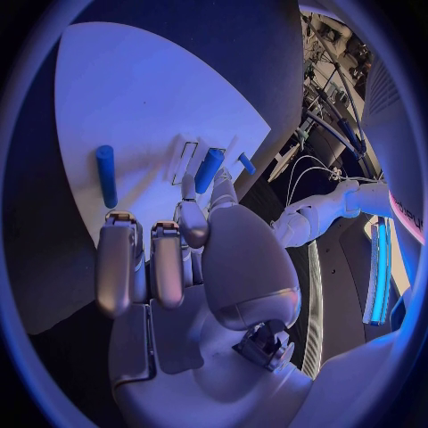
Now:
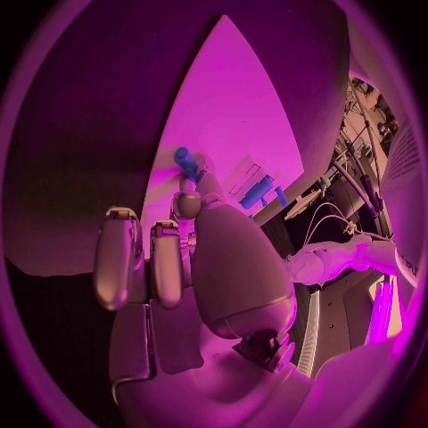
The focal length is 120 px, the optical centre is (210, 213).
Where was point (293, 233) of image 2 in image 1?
[280, 192]
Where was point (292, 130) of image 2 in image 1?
[233, 84]
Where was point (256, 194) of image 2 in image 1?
[205, 175]
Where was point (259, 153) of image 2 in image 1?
[192, 127]
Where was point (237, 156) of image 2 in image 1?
[162, 143]
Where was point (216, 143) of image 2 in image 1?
[125, 143]
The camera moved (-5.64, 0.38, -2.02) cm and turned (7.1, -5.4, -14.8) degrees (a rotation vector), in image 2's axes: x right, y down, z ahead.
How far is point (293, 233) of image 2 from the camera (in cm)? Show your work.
Same point in image 1: (280, 192)
Lens distortion: too large to triangulate
Depth by eye: about 226.4 cm
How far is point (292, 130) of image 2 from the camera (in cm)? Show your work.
Same point in image 1: (233, 84)
Lens distortion: too large to triangulate
Depth by eye: about 13.6 cm
